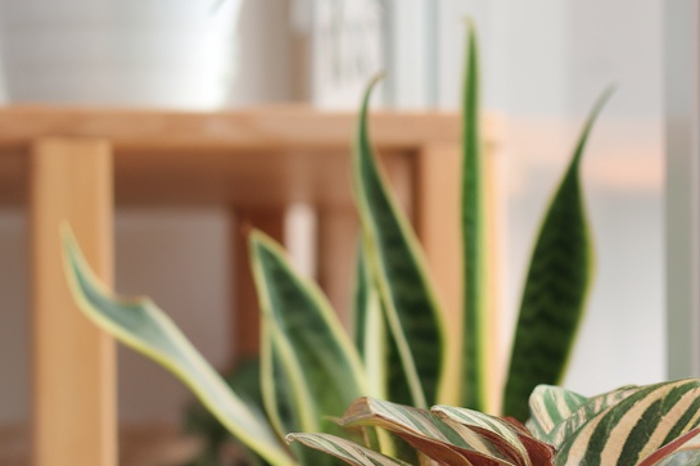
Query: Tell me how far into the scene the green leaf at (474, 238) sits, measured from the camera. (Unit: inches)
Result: about 49.4 inches
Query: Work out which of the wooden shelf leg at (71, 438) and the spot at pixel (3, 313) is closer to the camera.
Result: the wooden shelf leg at (71, 438)
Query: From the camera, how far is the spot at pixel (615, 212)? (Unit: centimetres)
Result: about 155.2 centimetres
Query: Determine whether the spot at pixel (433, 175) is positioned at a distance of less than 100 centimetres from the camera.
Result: no
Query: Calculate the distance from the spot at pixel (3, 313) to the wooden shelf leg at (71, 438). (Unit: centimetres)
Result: about 40.5 centimetres
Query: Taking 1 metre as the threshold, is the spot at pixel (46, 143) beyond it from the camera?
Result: yes
